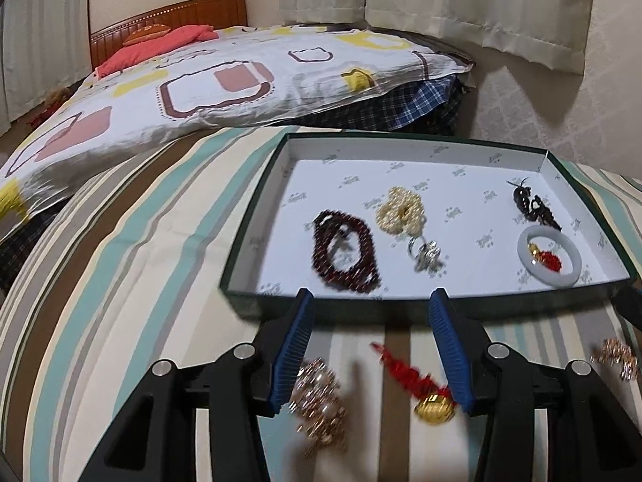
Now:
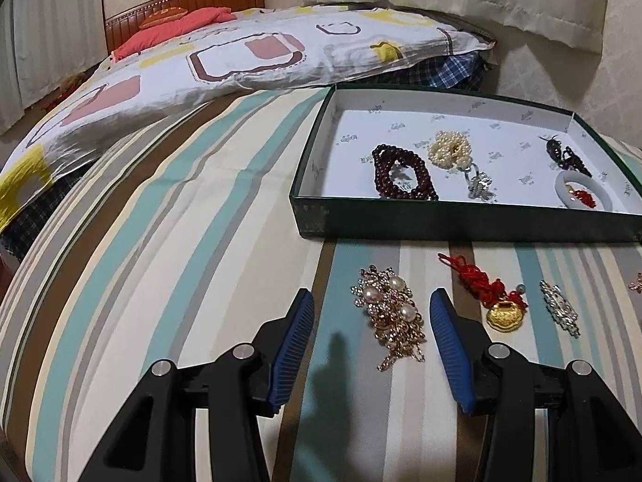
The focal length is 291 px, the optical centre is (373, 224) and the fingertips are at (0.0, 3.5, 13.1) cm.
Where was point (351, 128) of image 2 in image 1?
[301, 184]
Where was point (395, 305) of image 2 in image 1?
[317, 403]
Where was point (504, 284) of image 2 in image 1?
[434, 380]
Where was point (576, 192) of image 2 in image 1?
[540, 253]
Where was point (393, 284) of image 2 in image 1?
[316, 381]
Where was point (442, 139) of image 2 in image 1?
[393, 199]
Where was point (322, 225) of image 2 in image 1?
[256, 311]
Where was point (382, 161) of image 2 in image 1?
[322, 233]
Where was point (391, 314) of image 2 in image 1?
[311, 413]
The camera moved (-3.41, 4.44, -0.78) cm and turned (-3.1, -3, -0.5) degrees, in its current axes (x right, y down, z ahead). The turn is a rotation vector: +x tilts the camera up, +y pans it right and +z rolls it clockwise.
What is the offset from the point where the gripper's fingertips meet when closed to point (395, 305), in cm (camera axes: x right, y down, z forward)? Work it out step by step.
In image 1: (317, 403)
Lens distortion: too large to triangulate
Depth ≈ 14.5 cm
Right of the camera = (x - centre x) × depth / focal length = (395 - 373) × 14.5 / 291 = 1.1 cm
Down from the camera = (y - centre y) × depth / focal length = (305 - 224) × 14.5 / 291 = 4.0 cm
From the fingertips = (right, down, depth) - fingertips = (1.1, 4.0, 14.5) - (0.0, 3.5, 13.1) = (1.1, 0.5, 1.4) cm
If I closed now, would that point be between the fingertips? maybe
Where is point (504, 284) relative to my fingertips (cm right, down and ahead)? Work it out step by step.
In image 1: (434, 380)
Lens distortion: too large to triangulate
Depth ≈ 16.4 cm
Right of the camera ≈ 8.1 cm
Down from the camera ≈ 3.7 cm
From the fingertips = (right, down, depth) - fingertips = (8.1, 3.7, 16.4) - (0.0, 3.5, 13.1) = (8.1, 0.2, 3.3) cm
If I closed now, would that point be between the fingertips? no
